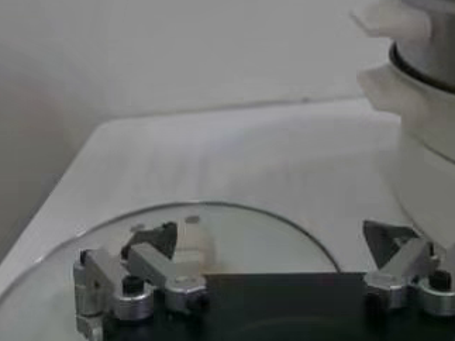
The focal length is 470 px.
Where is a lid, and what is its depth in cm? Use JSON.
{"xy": [235, 238], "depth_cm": 42.0}
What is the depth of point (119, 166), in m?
0.58
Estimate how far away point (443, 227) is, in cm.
36.3
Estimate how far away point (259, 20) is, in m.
0.68
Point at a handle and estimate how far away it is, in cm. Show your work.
Location: (389, 19)
Edges: (352, 19), (428, 19)
Apparent size = 428 - 352 = 76 px
Actual size ≈ 5.8 cm
Depth = focal length × actual size / apparent size = 470 × 5.8 / 76 = 35.9 cm
